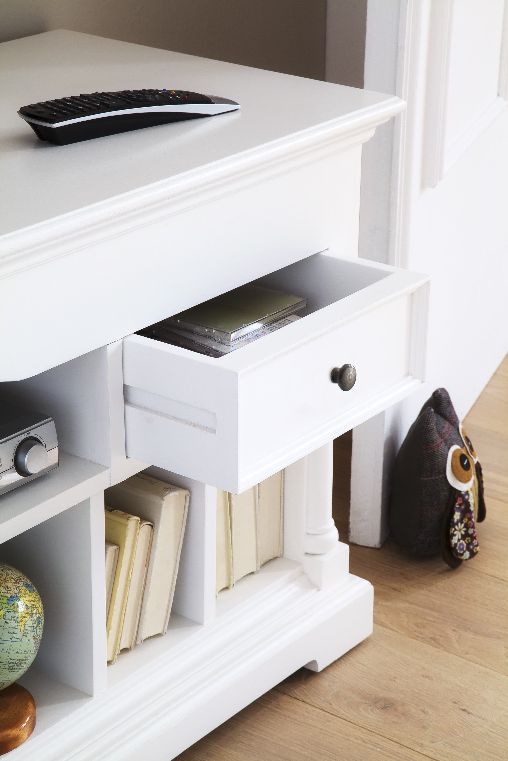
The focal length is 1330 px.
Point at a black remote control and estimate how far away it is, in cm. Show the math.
Location: (116, 113)
Endpoints: (25, 120), (237, 103)
Size in the image = sqrt((237 - 25)^2 + (120 - 103)^2) = 213 px
Real size: about 20.2 cm
Distance from the camera = focal length * real size / size in the image = 1330 * 20.2 / 213 = 126.1 cm
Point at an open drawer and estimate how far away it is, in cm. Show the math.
Location: (279, 377)
Endpoints: (128, 452), (427, 301)
Size in the image = sqrt((427 - 128)^2 + (452 - 301)^2) = 335 px
Real size: about 31.3 cm
Distance from the camera = focal length * real size / size in the image = 1330 * 31.3 / 335 = 124.3 cm
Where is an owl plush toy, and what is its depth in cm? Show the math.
Location: (437, 485)
Endpoints: (435, 391), (445, 561)
Size in the image = sqrt((445 - 435)^2 + (561 - 391)^2) = 170 px
Real size: about 23.9 cm
Distance from the camera = focal length * real size / size in the image = 1330 * 23.9 / 170 = 187.0 cm
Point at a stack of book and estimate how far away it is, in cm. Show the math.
Location: (141, 558)
Endpoints: (113, 662), (150, 476)
Size in the image = sqrt((150 - 113)^2 + (662 - 476)^2) = 190 px
Real size: about 20.6 cm
Distance from the camera = focal length * real size / size in the image = 1330 * 20.6 / 190 = 144.2 cm
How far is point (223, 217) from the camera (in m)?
1.266
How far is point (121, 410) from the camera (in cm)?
126.6
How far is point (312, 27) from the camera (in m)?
2.102
